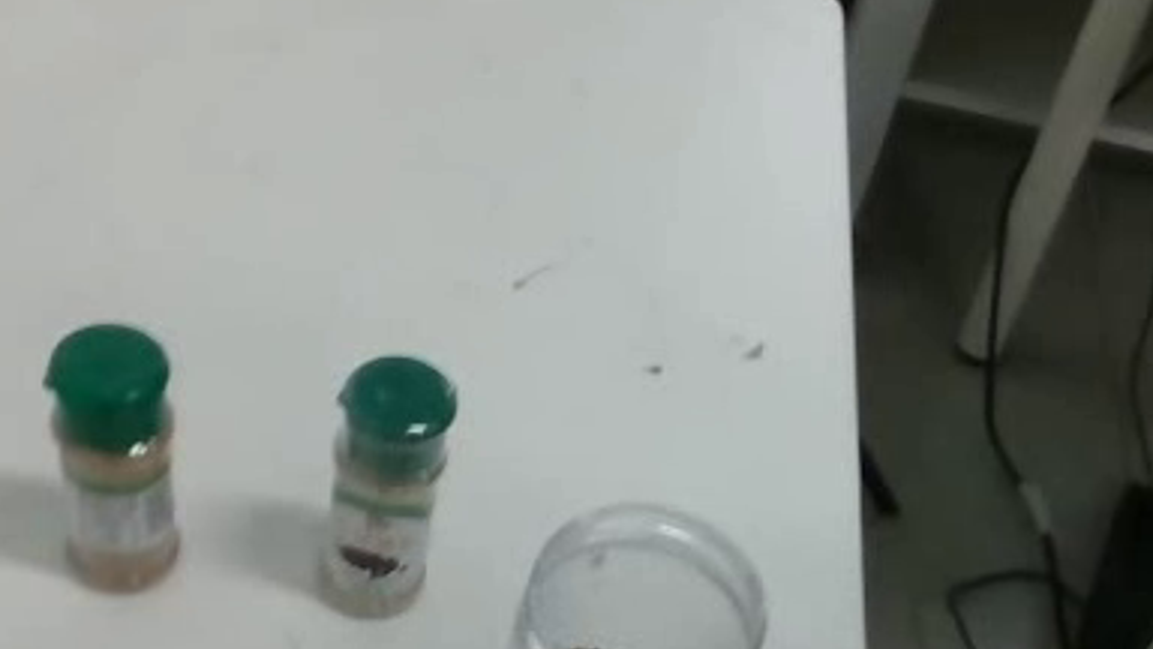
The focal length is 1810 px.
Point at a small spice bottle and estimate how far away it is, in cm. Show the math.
Position in the image: (109, 374)
Endpoints: (62, 461), (170, 455)
Span in the image = √((170 − 62)² + (461 − 455)²) = 108 px
True span ≈ 3.3 cm
Distance = focal length × true span ÷ span in the image = 1810 × 3.3 ÷ 108 = 55.3 cm
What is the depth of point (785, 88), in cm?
89.4
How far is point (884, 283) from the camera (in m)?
1.623
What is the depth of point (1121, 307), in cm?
167.5
